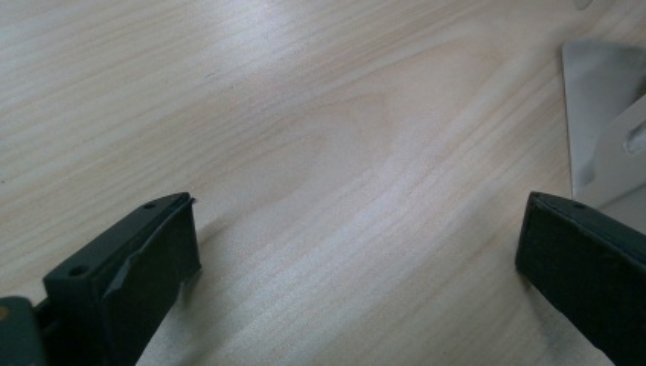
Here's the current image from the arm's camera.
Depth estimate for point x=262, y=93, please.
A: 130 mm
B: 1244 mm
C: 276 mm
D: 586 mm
A: 130 mm
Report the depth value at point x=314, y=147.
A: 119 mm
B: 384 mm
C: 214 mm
A: 119 mm
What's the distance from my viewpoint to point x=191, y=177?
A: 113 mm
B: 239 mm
A: 113 mm
